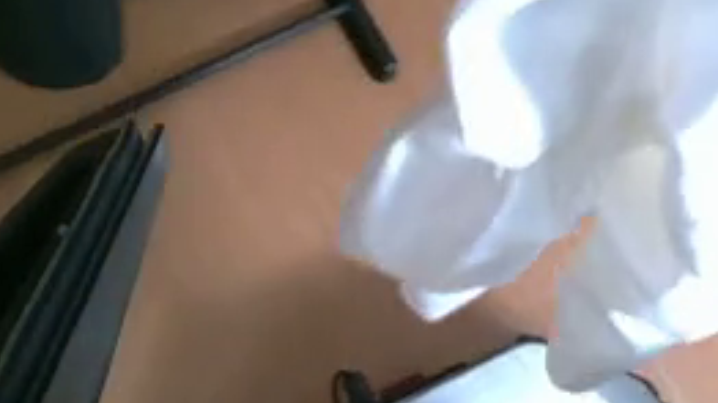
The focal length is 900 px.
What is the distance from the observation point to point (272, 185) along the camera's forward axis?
48.29 inches

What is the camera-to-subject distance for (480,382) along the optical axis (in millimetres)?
967

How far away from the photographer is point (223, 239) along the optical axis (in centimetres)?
119.9

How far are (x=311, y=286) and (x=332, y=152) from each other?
0.622 ft

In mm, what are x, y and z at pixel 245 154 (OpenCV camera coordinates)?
(-152, -64, 1229)

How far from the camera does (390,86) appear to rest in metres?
1.287

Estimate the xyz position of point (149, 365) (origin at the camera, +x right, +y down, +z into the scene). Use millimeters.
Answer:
(-261, 205, 1147)

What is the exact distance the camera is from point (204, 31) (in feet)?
4.106

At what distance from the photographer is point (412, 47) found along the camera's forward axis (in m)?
1.305

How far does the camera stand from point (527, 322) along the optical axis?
1.244 m

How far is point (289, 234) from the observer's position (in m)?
1.216

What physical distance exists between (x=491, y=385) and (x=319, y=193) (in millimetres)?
393

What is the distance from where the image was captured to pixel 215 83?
1.243 metres

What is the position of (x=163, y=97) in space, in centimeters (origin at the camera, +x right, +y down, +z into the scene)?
(-26.0, -14.0, 121.7)
